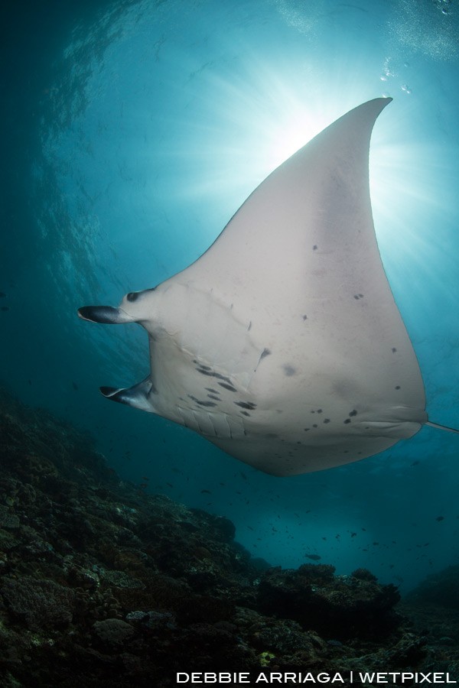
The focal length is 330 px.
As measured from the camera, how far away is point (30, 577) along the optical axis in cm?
269

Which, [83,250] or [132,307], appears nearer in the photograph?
[132,307]

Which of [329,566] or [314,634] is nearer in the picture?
[314,634]

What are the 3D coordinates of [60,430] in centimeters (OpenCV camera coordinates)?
(-808, 412, 1564)

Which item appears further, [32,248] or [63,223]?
[32,248]

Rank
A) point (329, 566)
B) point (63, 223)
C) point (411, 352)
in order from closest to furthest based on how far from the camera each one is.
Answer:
point (411, 352) < point (329, 566) < point (63, 223)

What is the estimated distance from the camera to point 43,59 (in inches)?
418

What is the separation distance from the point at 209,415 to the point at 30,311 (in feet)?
82.8

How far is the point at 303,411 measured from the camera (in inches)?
109

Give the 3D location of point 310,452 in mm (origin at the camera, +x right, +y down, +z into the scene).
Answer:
(829, 1120, 3357)

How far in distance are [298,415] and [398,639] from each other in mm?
3279

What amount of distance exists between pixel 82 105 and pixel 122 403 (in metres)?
11.8

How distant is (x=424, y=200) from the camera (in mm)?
8305

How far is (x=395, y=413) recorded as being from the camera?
8.68 feet

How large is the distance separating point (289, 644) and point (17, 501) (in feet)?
12.9

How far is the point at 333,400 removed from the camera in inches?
105

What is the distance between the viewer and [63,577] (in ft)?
9.86

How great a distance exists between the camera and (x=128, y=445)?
1341 inches

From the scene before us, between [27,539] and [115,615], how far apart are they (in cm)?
151

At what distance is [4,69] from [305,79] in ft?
35.3

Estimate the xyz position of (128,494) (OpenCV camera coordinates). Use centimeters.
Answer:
(-375, 556, 1209)

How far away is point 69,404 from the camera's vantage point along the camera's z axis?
1372 inches

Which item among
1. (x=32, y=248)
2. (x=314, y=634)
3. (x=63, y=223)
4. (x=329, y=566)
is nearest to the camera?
(x=314, y=634)
